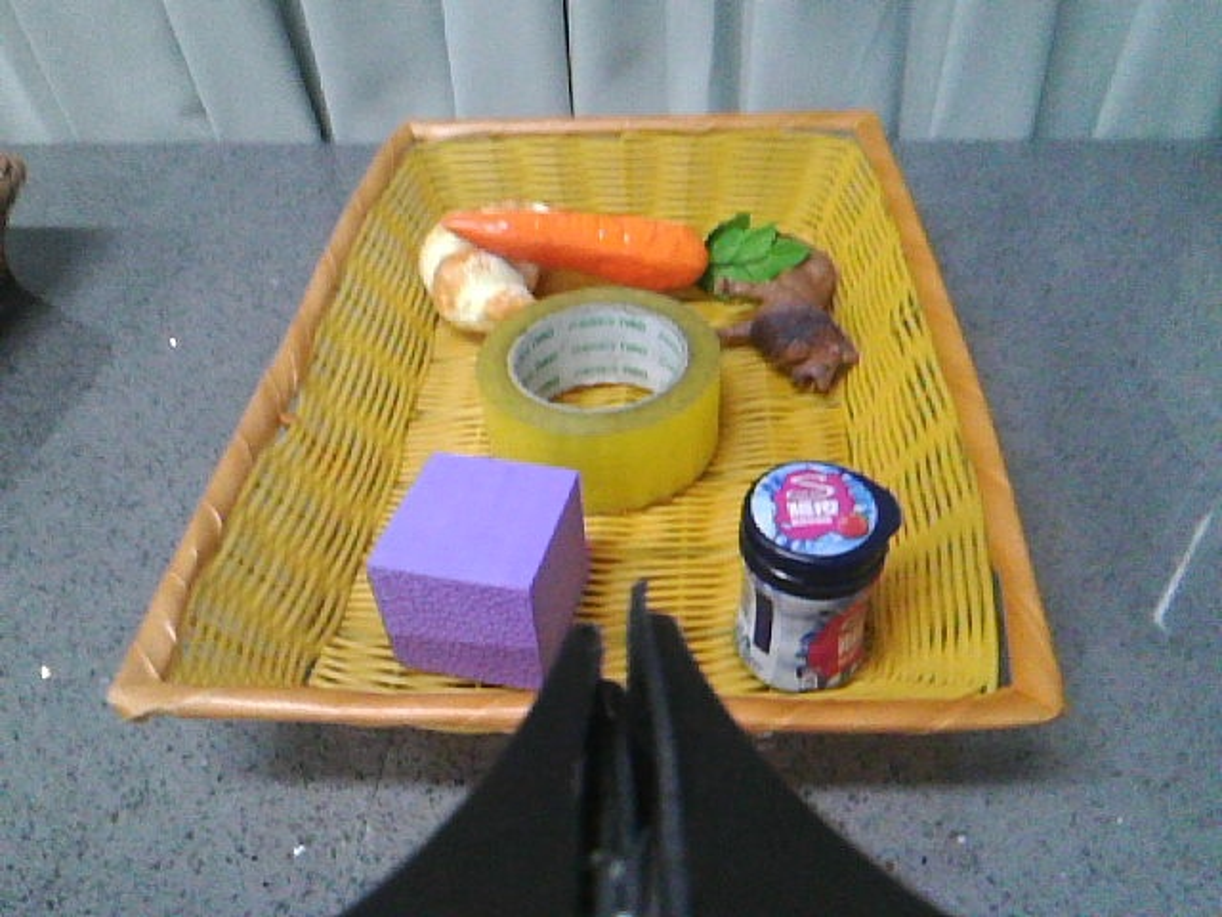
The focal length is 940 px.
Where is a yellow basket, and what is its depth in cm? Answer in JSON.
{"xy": [270, 461], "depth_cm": 38.2}
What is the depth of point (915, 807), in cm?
32.0
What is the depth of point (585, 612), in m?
0.372
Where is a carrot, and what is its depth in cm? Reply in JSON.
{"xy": [575, 241], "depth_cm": 48.5}
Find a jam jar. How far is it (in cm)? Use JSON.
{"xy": [816, 575], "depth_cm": 29.1}
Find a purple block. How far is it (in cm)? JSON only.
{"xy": [480, 566], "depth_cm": 31.3}
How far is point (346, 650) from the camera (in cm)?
36.2
